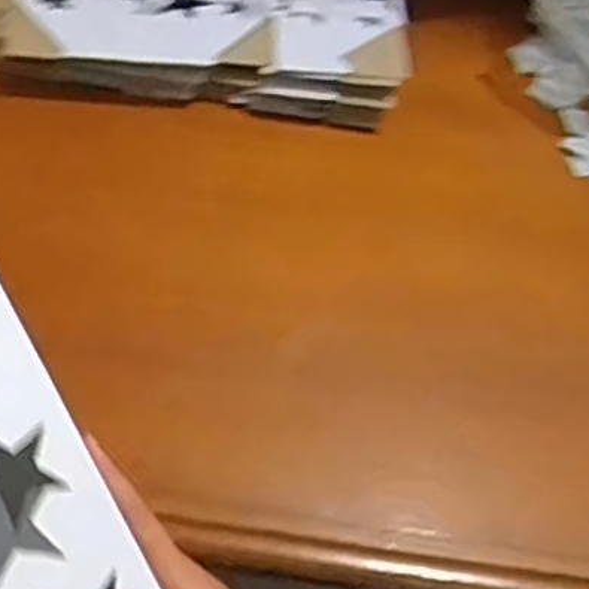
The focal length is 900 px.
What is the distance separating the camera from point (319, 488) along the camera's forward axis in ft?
2.440

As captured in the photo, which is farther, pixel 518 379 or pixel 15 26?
pixel 15 26

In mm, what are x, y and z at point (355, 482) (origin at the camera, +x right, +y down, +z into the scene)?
(48, 152, 744)

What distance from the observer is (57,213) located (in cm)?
82.4

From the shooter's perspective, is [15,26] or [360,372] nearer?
[360,372]

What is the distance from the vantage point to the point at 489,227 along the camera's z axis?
0.905m

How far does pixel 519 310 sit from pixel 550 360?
54 mm

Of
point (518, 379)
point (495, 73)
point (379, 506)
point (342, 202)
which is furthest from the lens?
point (495, 73)

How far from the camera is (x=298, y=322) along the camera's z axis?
799 millimetres

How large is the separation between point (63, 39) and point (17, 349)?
0.596m

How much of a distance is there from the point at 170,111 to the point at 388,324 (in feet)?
1.045

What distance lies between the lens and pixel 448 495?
748 mm

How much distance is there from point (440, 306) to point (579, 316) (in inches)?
5.09

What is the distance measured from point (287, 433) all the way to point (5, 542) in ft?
1.295

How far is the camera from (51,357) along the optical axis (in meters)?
0.750

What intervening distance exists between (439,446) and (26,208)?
1.410 ft

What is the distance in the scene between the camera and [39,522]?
1.262ft

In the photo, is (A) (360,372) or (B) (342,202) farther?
(B) (342,202)

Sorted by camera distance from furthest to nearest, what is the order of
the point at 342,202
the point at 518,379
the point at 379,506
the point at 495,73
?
1. the point at 495,73
2. the point at 342,202
3. the point at 518,379
4. the point at 379,506

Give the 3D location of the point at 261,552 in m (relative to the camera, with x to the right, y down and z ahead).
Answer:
(-0.026, 0.192, 0.677)

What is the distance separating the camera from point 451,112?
978mm

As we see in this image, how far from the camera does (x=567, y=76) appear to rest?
1031 mm

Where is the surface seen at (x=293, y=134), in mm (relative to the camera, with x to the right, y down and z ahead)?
(-3, -167, 942)
